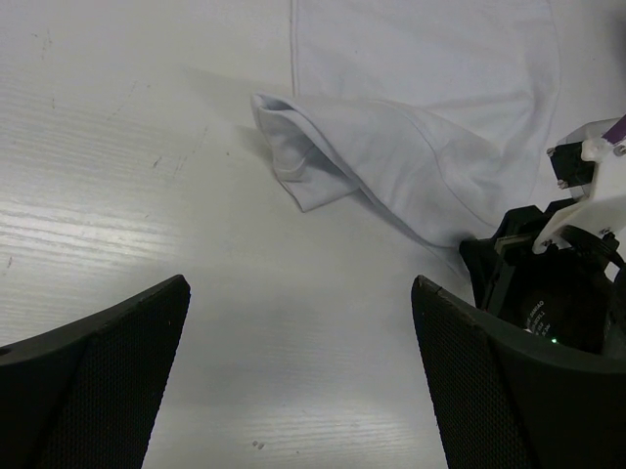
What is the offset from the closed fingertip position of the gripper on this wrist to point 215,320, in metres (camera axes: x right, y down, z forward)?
(-0.062, 0.041, 0.118)

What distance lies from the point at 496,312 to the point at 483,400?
0.674 ft

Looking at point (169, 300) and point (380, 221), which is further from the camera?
point (380, 221)

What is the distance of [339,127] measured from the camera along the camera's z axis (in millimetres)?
276

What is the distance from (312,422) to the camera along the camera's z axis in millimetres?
291

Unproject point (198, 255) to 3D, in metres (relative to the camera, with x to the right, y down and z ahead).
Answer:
(-0.080, 0.012, 0.266)

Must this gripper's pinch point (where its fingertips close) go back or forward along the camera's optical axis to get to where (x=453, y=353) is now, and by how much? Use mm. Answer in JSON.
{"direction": "back", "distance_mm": 47}

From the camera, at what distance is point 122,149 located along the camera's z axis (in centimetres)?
25.2

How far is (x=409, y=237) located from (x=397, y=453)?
184 millimetres

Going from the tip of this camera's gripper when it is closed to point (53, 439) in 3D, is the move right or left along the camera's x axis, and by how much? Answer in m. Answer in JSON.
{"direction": "left", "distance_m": 0.043}

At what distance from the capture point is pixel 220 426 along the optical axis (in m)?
0.263

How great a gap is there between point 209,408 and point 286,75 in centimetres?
25.5

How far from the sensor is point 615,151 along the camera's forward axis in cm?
19.6

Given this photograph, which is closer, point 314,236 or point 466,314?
point 466,314

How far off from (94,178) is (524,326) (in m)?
0.294

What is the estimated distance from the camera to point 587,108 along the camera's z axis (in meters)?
0.475

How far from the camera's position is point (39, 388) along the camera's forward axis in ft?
0.222

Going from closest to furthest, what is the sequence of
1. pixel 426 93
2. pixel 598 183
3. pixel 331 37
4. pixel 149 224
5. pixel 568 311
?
pixel 598 183 < pixel 568 311 < pixel 149 224 < pixel 331 37 < pixel 426 93

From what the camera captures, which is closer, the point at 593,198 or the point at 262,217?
the point at 593,198

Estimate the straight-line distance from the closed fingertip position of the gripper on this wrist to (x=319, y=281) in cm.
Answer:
15.5

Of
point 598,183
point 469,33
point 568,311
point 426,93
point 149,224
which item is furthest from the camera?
point 469,33

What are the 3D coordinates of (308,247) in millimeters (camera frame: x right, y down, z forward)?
(-4, 8, 302)

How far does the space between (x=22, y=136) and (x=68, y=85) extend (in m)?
0.043

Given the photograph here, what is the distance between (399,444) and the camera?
12.68 inches

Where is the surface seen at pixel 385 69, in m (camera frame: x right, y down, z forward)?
(0.066, -0.153, 0.347)

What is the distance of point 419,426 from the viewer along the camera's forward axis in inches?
13.05

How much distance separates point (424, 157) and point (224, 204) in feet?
0.626
